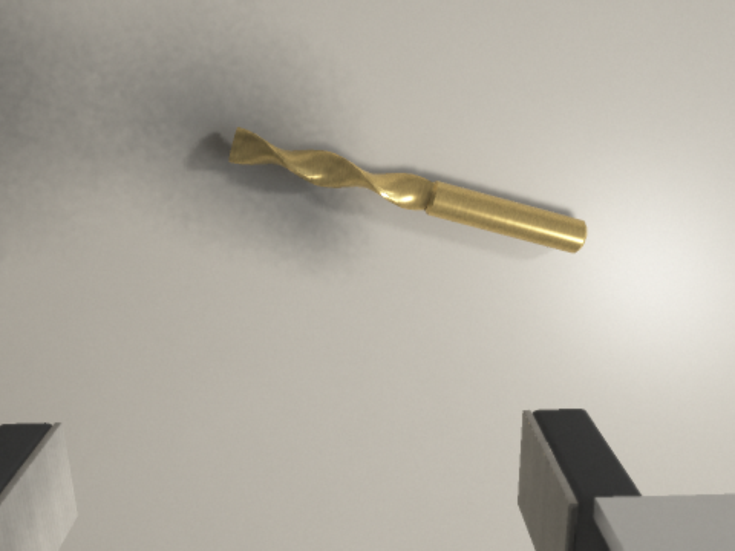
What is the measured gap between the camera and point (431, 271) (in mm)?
189

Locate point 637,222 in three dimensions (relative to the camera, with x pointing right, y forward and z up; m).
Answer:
(0.070, 0.186, 0.014)

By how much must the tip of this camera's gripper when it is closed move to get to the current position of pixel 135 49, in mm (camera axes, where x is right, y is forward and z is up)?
(-43, 46, 86)

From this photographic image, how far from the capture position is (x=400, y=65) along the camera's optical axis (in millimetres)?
172

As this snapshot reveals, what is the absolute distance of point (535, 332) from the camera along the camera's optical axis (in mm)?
195

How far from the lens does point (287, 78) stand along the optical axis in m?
0.172

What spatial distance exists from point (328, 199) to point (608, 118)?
0.236ft

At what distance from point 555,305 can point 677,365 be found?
4.0cm

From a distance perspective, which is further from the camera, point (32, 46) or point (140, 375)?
point (140, 375)

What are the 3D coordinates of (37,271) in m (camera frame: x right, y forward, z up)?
(-0.086, 0.185, 0.001)

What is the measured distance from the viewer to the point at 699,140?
180 mm

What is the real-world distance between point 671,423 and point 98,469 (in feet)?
0.538

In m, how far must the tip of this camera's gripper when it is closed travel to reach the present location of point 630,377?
0.115

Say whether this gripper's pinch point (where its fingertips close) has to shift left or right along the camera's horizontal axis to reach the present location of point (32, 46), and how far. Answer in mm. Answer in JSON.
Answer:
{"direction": "left", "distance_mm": 67}

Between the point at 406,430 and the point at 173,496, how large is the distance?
2.78 inches

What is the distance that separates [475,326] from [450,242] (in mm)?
25

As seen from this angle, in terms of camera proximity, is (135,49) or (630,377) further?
(630,377)

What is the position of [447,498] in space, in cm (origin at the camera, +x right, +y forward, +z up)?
(2.4, 21.1, -6.5)

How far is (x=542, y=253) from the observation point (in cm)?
18.8

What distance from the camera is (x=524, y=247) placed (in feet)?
0.614

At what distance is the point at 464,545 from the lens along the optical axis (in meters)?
0.216

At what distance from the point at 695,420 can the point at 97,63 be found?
0.186 metres

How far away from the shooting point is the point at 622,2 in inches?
6.66
